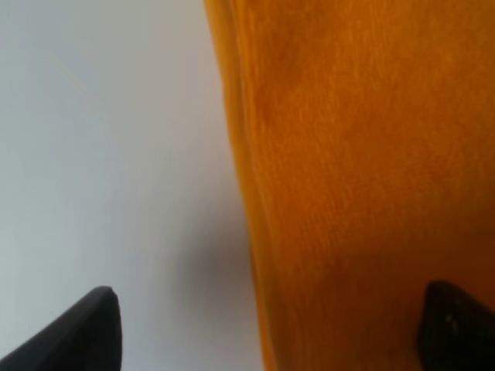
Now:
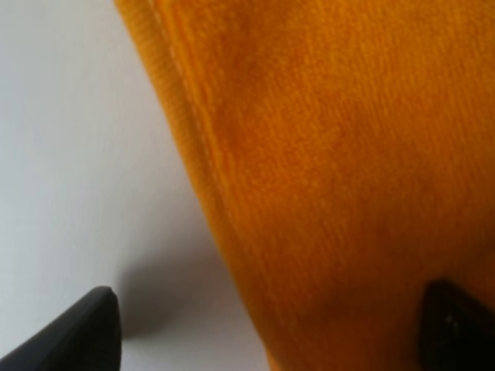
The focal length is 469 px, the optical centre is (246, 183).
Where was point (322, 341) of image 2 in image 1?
out of view
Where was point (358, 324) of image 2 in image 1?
out of view
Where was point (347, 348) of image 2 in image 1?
out of view
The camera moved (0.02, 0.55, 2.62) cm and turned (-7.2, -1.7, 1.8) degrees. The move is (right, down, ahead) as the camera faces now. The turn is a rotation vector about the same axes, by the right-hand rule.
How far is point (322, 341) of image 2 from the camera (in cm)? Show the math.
Same point in image 1: out of view, so can't triangulate
Depth by eye ≈ 11.2 cm
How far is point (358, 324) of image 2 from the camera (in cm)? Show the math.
Same point in image 1: out of view, so can't triangulate
Depth by eye ≈ 11.3 cm
